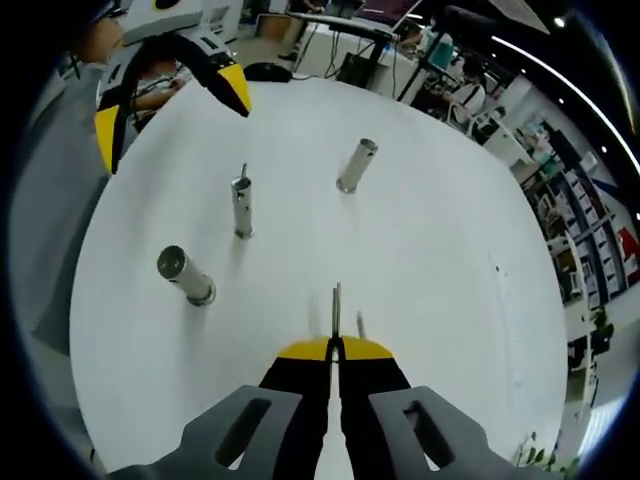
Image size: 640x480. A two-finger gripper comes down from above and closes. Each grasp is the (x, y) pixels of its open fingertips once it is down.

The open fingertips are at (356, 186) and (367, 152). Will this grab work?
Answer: Yes

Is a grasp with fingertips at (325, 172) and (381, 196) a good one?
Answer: No

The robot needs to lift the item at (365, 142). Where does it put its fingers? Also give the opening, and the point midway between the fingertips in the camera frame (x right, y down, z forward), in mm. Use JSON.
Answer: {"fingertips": [[343, 168], [371, 164]], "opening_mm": 39, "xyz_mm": [29, -83, 212]}

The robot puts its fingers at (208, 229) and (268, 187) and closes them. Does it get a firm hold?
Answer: Yes

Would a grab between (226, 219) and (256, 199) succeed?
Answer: Yes

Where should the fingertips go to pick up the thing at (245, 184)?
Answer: [[220, 213], [265, 208]]

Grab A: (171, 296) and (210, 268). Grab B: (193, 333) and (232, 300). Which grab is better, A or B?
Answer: A

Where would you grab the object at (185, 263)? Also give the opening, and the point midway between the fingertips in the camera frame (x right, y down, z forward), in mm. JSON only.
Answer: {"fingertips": [[170, 302], [208, 257]], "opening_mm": 42, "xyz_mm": [-93, 23, 115]}

